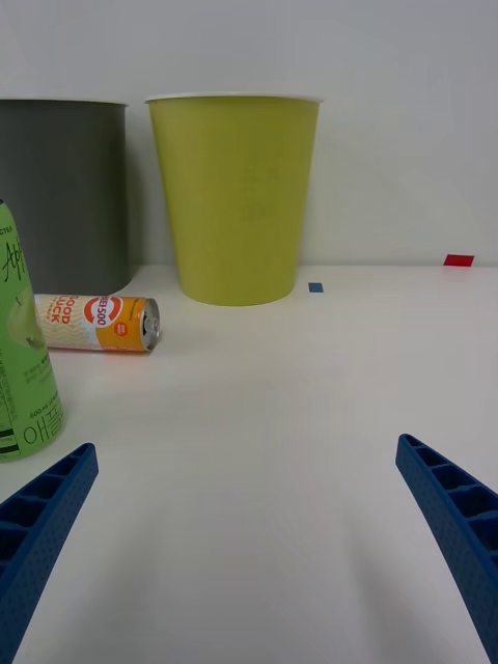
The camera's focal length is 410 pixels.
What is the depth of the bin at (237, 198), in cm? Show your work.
Physical size ≈ 23.0 cm
Opposite edges: (232, 94), (232, 306)
Size in the image = 306 - 94 = 212 px
Depth = focal length · physical size / size in the image = 410 · 23.0 / 212 = 44.5 cm
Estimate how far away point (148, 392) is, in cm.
34.5
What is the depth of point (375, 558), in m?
0.21
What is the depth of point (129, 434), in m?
0.30
